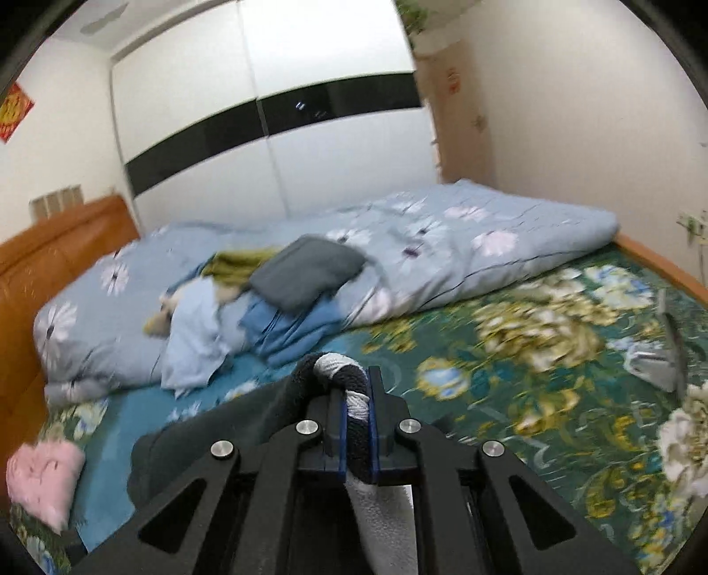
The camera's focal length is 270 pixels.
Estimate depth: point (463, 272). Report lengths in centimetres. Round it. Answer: ~51 centimetres.
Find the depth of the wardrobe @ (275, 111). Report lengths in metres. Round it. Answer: ~1.33 metres.
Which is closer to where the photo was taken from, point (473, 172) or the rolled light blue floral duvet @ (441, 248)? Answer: The rolled light blue floral duvet @ (441, 248).
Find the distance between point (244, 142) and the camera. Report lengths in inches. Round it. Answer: ~55 inches.
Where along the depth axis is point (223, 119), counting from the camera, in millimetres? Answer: ~1278 millimetres.
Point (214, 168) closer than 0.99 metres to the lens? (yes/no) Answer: No.
